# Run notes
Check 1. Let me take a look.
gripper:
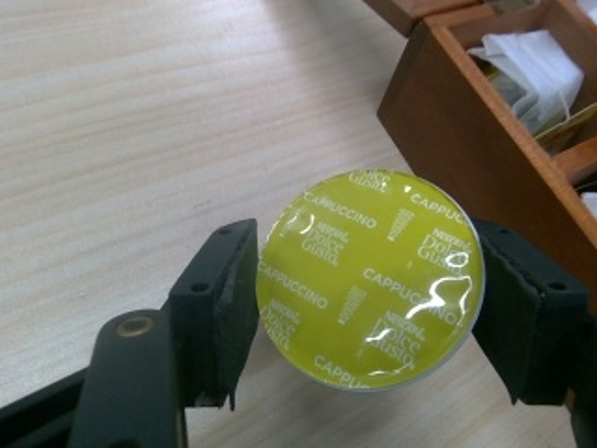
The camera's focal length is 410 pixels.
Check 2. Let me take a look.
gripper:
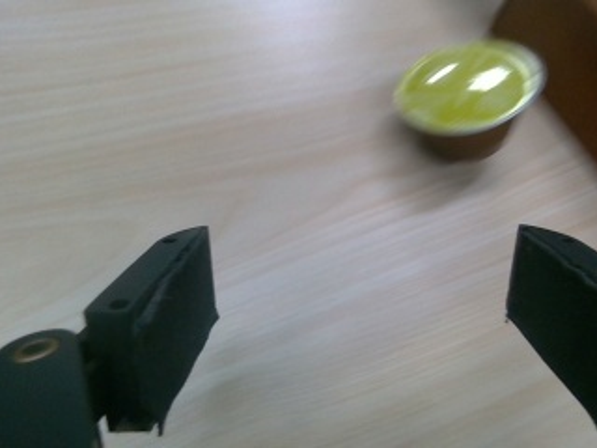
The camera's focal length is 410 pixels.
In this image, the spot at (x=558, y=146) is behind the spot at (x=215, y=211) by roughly 32 millimeters.
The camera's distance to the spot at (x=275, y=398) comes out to 130 millimeters.
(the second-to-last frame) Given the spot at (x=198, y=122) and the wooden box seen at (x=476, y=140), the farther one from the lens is the spot at (x=198, y=122).
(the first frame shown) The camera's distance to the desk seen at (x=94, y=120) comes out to 158 millimeters.
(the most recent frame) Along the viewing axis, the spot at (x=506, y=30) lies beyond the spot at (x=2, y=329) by 79 millimeters.
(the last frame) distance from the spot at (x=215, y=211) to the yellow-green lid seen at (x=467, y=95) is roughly 109 millimeters
